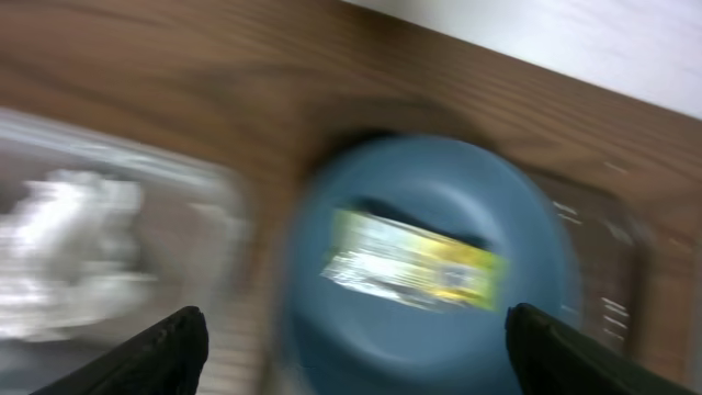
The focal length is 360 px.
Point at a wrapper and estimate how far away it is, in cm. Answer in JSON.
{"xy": [417, 258], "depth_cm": 25.4}
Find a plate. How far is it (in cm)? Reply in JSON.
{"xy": [440, 318], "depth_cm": 27.7}
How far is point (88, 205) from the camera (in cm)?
23.1
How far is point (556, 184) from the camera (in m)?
0.305
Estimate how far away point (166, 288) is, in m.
0.244
